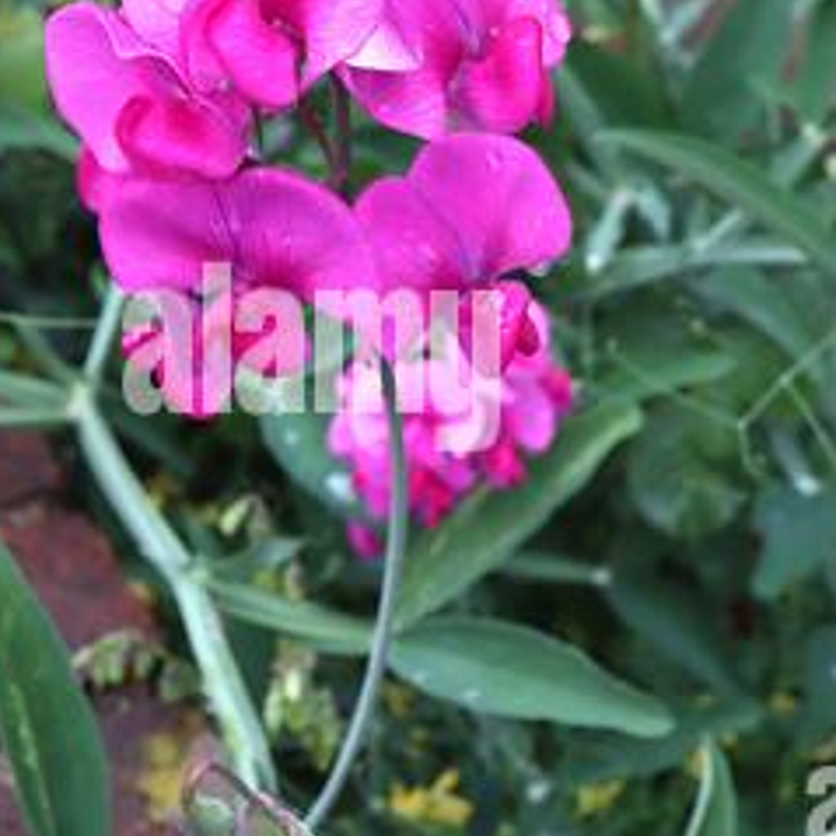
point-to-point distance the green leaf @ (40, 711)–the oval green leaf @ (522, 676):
0.07 metres.
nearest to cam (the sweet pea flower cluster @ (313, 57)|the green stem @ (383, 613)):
The sweet pea flower cluster.
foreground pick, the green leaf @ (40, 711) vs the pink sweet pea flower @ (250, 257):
The pink sweet pea flower.
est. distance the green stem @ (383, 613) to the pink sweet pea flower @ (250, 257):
0.08 metres.
